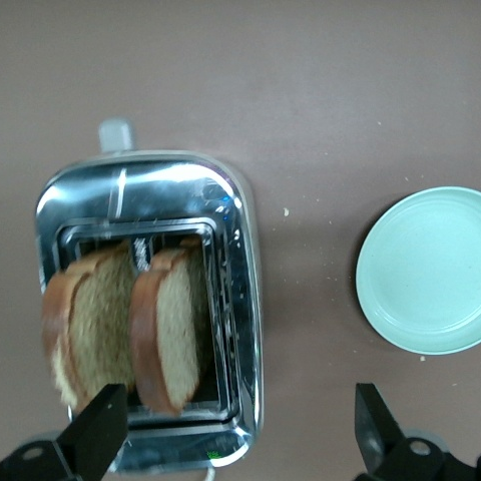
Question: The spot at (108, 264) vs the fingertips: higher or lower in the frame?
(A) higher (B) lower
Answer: A

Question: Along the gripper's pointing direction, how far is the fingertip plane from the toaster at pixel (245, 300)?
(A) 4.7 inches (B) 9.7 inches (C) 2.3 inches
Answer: A

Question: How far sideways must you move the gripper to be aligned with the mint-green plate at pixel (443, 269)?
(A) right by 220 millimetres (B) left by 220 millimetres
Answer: A

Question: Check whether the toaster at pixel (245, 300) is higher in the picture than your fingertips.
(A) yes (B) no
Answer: A

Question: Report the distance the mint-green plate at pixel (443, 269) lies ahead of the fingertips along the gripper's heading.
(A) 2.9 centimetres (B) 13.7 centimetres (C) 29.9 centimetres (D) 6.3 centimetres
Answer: C

